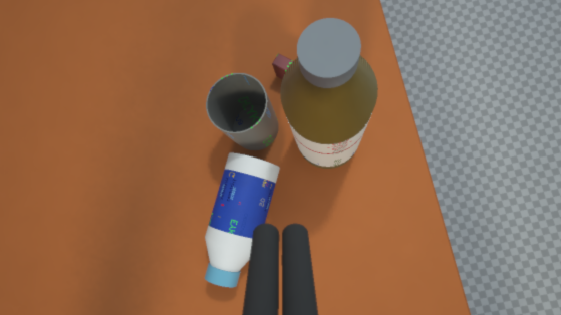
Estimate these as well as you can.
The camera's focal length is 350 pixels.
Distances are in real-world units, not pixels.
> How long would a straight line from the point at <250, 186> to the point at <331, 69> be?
15.8 centimeters
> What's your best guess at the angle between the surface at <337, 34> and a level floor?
0°
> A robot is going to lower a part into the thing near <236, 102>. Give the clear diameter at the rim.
4.9 centimeters
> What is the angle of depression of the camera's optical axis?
77°
